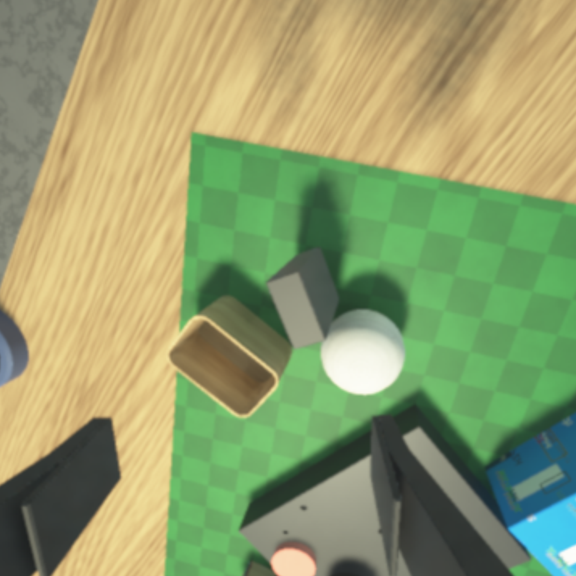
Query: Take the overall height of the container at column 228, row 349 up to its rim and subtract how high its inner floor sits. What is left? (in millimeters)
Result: about 53 millimetres
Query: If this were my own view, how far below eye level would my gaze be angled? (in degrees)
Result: about 69°
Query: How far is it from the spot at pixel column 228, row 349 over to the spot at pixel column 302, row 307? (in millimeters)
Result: about 148 millimetres
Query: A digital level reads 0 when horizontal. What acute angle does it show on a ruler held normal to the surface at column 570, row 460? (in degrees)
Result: about 0°
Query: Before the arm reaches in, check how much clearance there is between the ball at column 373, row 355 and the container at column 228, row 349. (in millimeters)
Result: about 34 millimetres
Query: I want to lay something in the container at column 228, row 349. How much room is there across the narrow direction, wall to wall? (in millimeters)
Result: about 52 millimetres
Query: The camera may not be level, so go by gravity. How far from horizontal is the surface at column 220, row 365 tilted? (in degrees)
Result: about 89°
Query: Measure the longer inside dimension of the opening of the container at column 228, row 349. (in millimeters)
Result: about 82 millimetres
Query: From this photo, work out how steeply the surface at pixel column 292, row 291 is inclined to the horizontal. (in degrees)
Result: about 0°
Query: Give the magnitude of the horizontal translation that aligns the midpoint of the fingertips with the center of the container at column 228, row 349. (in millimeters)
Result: about 95 millimetres
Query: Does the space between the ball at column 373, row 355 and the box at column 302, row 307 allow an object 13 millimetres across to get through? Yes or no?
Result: no
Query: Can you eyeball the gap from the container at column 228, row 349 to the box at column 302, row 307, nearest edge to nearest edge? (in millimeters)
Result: about 45 millimetres
